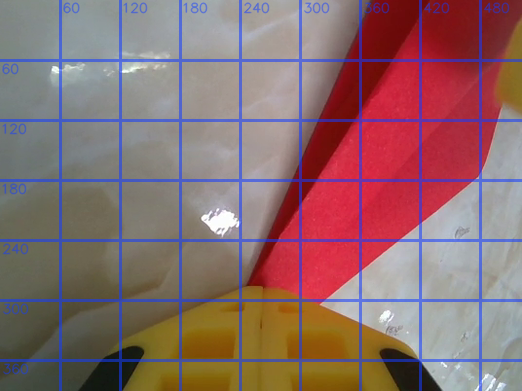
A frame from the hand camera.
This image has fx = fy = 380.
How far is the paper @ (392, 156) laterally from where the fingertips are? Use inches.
1.5 in right
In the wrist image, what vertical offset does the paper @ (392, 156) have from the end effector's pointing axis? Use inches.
1.0 in up
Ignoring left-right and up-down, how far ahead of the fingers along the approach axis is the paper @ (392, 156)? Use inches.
1.4 in
